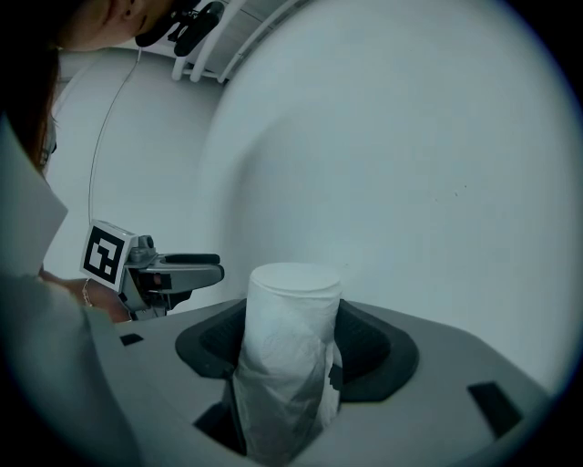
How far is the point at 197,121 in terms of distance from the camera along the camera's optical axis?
0.81 m

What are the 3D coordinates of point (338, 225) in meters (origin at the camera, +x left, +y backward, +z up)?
(-0.044, -0.126, 0.006)

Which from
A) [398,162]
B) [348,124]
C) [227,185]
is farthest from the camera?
[227,185]

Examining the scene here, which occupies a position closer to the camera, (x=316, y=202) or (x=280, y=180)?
(x=316, y=202)

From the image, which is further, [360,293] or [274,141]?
[274,141]

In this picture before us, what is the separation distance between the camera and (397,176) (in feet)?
0.29

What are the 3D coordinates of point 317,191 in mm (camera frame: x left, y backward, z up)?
(-28, -144, 45)

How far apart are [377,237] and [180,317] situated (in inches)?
5.42

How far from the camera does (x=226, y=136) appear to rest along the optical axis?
418 mm

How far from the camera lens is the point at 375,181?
0.10 meters

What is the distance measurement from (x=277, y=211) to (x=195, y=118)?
1.34 m

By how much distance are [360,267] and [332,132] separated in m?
0.14

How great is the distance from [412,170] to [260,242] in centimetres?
20.7

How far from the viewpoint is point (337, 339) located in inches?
2.90

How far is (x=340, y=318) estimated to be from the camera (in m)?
0.07

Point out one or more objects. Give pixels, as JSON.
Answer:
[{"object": "roll", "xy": [289, 350]}]

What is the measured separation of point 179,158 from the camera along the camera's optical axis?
0.77 meters

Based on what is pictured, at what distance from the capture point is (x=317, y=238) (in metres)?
0.14
